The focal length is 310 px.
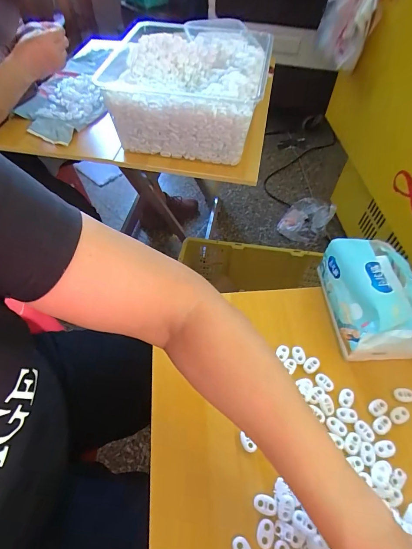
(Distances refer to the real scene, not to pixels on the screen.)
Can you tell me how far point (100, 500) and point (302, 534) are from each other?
27.4cm

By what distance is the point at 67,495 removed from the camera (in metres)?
0.413

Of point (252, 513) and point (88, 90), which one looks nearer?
point (252, 513)

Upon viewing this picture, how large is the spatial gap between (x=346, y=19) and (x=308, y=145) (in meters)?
0.648

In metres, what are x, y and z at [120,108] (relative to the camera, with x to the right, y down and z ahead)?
(-0.159, -0.307, 0.565)

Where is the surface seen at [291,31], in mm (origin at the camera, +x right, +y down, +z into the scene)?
(323, -924, 1178)

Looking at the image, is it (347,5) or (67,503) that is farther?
(347,5)

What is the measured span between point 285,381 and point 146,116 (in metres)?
0.517

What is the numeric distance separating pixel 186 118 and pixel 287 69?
1076mm

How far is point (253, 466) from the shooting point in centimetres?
32.9

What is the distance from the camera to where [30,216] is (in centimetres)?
19.4

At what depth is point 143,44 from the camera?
0.662 metres

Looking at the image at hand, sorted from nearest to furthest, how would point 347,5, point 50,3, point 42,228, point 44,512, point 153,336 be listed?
point 42,228, point 153,336, point 44,512, point 347,5, point 50,3

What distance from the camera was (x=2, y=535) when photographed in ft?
1.203

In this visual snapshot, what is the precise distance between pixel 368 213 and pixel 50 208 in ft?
3.410

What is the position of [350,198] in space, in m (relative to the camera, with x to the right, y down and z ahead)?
(0.752, -0.396, 1.628)

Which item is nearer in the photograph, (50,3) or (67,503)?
(67,503)

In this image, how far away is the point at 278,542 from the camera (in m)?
0.291

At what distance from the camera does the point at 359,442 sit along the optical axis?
339 mm

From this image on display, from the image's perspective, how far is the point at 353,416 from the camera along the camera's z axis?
35.4 centimetres

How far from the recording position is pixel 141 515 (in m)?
0.418

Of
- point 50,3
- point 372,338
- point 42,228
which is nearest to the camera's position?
point 42,228

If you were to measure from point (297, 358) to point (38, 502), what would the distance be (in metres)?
0.381
